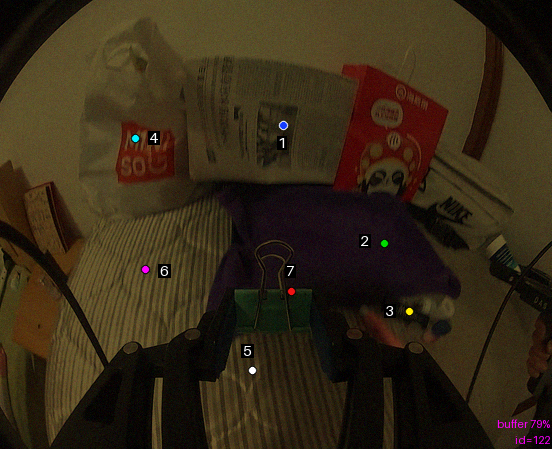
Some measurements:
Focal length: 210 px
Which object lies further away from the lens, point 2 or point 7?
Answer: Point 2, I'd say.
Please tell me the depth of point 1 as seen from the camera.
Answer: 29.0 cm, roughly.
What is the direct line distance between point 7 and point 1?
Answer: Somewhere around 26.9 cm.
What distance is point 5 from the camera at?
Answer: 17.4 cm, roughly.
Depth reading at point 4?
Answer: That's 20.5 cm.
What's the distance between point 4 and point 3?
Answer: Straight line: 41.4 cm.
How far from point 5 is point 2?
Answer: About 28.6 cm.
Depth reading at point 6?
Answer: It's about 23.5 cm away.
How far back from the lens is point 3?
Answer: 22.3 cm from the camera.
